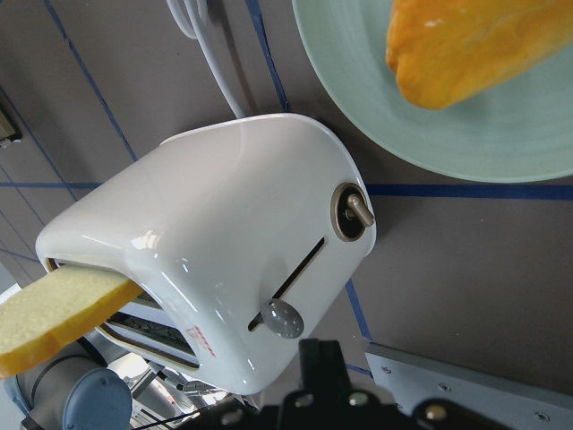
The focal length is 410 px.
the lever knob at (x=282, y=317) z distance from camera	22 cm
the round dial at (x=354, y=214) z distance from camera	29 cm
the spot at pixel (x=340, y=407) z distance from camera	11 cm
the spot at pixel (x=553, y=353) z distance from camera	32 cm
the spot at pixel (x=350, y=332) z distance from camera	45 cm
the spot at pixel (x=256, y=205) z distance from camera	25 cm
